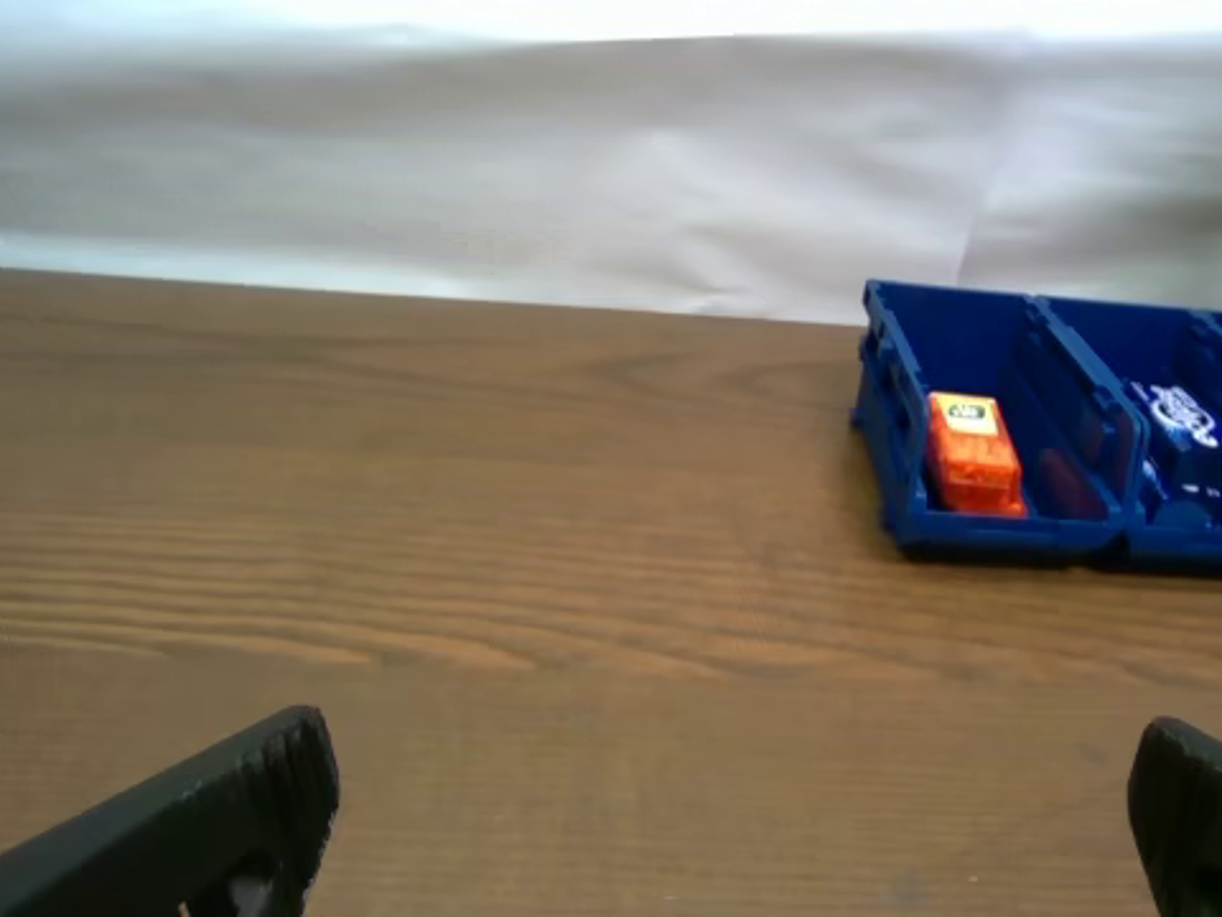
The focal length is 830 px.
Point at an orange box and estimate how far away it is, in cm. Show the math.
Pixel: (973, 459)
Opposite edges: (927, 454), (1017, 454)
Size in the image = 1017 - 927 = 90 px
Actual size ~ 4.2 cm
Depth = focal length * actual size / size in the image = 830 * 4.2 / 90 = 38.7 cm
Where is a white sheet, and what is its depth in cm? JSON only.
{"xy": [686, 156], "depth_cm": 56.2}
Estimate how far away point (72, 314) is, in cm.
54.1
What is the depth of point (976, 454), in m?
0.396
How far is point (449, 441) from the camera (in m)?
0.451
